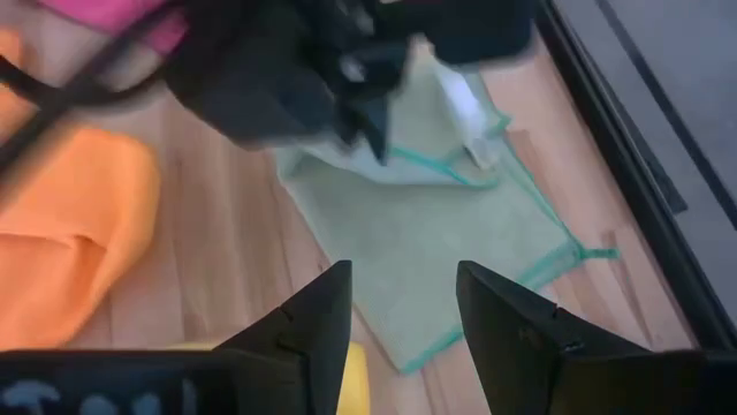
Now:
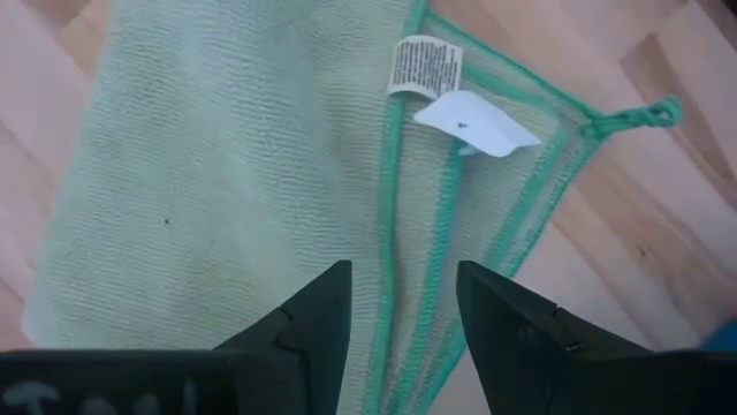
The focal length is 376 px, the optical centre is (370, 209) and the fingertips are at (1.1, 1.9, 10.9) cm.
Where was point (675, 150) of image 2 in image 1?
[613, 278]
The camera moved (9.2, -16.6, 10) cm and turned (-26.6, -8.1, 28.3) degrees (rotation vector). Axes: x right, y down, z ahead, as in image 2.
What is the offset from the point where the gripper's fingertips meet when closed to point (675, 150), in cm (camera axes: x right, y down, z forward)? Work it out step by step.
Match in image 1: (613, 278)
Lens distortion: small
Corrected for the turn = (613, 278) rotated by (26.6, 8.1, -28.3) degrees = (685, -68)
Disparity in y = -68 − 150 = -218 px
Pixels from centre = -68 − 209 = -277 px
Depth = (focal length × move down − pixels from centre × move ahead) ÷ disparity = (376 × (-16.6) − (-277) × 10) ÷ (-218) = (-6241.6 − (-2770)) ÷ (-218) = -3471.6 ÷ (-218) = 15.9 cm
Right of the camera ≈ 13.1 cm
Down from the camera ≈ -2.6 cm
From the fingertips = (right, down, depth) − fingertips = (13.1, -2.6, 15.9) − (1.1, 1.9, 10.9) = (12.0, -4.5, 5.0) cm
Would closing now pinch that exact spot? no
